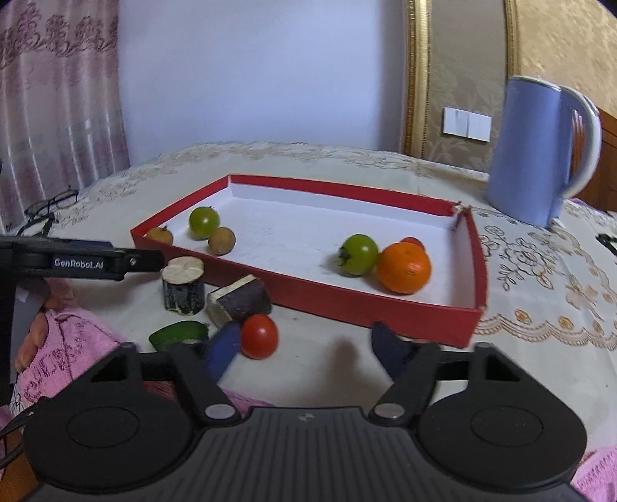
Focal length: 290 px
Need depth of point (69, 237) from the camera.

322 mm

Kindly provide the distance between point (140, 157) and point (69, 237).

1036 mm

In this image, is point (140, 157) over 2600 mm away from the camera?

No

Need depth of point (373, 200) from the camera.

336 mm

